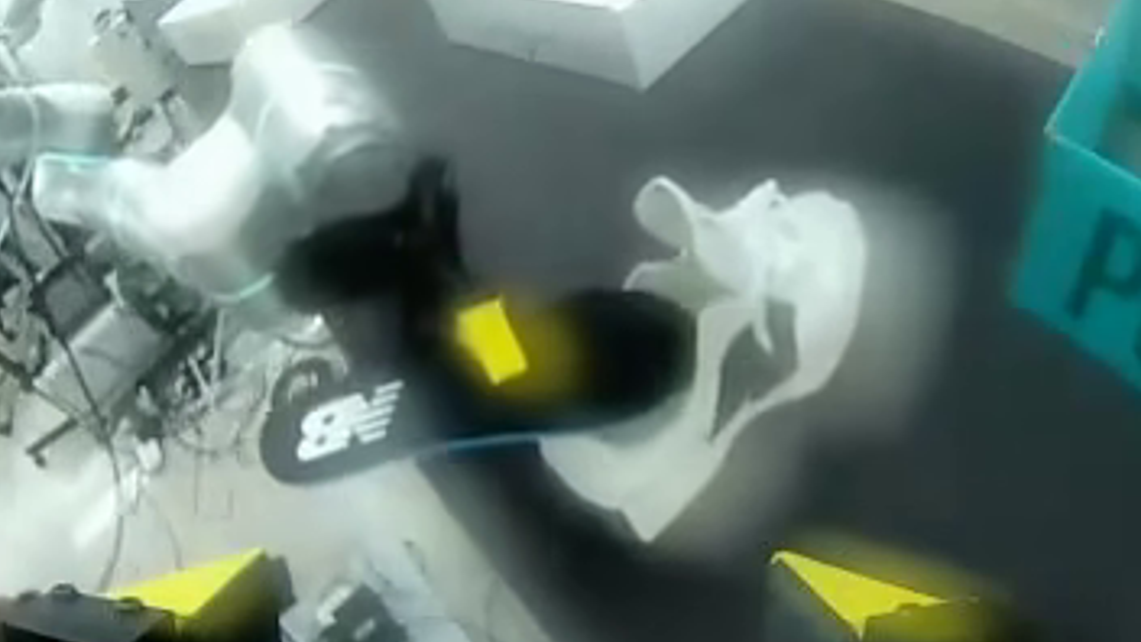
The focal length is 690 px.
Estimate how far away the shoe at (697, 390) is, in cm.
46.1
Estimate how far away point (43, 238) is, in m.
1.845
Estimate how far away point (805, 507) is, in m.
0.397
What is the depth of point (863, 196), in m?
0.520
